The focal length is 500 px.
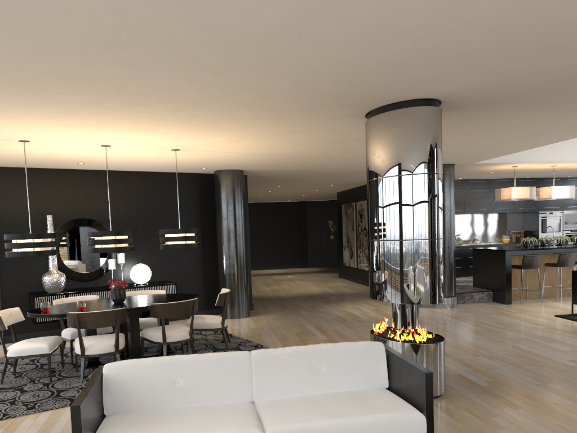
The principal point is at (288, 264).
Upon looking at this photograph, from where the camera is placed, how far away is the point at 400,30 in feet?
9.32

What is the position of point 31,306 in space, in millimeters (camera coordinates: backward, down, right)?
(-7609, 646, -3926)

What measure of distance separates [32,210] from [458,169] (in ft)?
26.5

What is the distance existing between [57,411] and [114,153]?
3610 mm

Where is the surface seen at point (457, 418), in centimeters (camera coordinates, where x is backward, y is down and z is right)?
(-415, 129, 141)

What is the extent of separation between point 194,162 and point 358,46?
5265mm

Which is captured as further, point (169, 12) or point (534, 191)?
point (534, 191)

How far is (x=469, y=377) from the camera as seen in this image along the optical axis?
206 inches

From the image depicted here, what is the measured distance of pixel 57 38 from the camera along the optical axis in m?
2.79

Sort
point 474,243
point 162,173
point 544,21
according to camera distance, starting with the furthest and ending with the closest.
point 474,243 > point 162,173 > point 544,21

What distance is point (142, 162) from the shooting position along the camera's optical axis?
7.69 m

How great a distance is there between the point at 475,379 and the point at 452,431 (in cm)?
141

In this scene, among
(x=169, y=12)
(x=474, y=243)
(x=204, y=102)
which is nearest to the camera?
(x=169, y=12)

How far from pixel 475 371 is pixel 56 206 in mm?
6730

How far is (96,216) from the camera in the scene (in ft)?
27.6

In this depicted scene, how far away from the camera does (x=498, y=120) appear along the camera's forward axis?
5511 millimetres

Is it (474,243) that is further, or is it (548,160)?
(474,243)

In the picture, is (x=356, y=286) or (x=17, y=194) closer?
(x=17, y=194)

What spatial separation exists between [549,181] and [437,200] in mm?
10432

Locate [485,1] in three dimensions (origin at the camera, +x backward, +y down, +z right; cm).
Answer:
(-251, -133, 100)

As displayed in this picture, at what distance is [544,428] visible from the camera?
3.89 metres

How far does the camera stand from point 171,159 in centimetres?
757

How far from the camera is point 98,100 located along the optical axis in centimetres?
410
